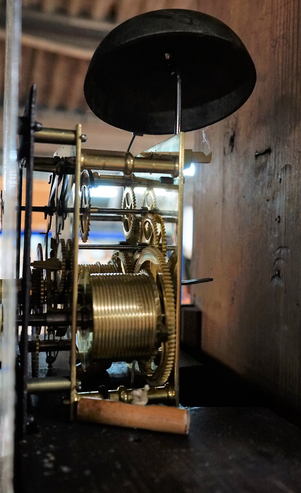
Width-wise, the black bell at (153, 63) comes in at 110mm.
Of the wooden dowel at (134, 415) and the bell stand rod at (178, 103), the camera is closer to the wooden dowel.
Lengthwise, the wooden dowel at (134, 415) comes in at around 57mm.
The scene depth at the black bell at (153, 63) is 414mm.
